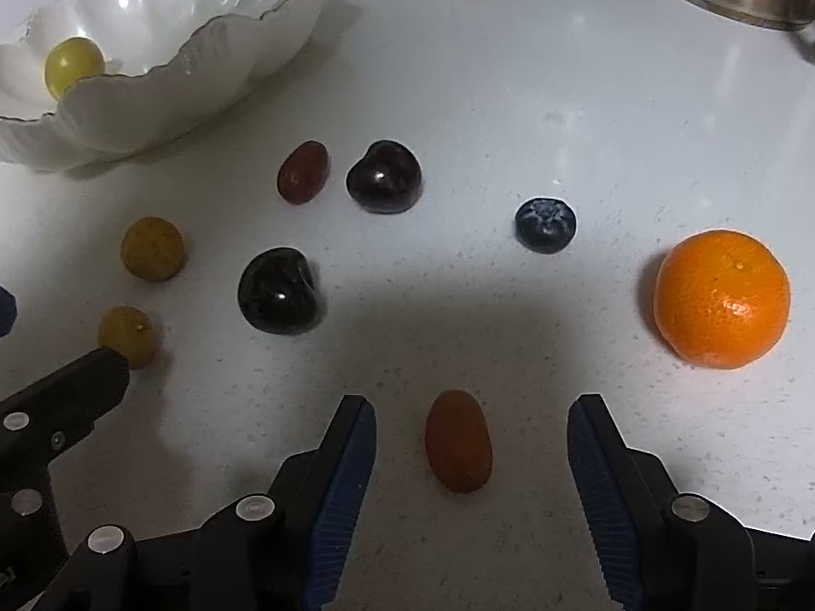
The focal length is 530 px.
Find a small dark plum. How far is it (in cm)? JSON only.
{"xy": [385, 177], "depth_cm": 19.4}
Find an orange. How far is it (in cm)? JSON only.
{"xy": [721, 293], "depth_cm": 13.9}
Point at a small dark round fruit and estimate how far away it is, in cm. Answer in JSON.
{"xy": [276, 293], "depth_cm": 15.7}
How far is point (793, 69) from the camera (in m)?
0.298
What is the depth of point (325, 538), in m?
0.076
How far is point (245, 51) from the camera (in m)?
0.214
